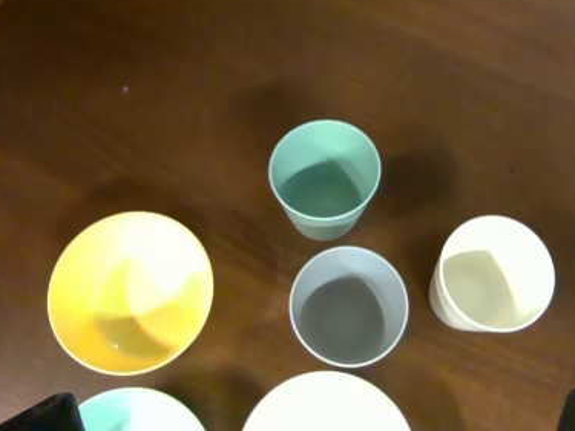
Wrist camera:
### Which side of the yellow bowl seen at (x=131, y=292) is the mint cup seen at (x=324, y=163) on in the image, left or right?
right

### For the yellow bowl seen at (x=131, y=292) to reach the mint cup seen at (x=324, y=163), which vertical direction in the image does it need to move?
up

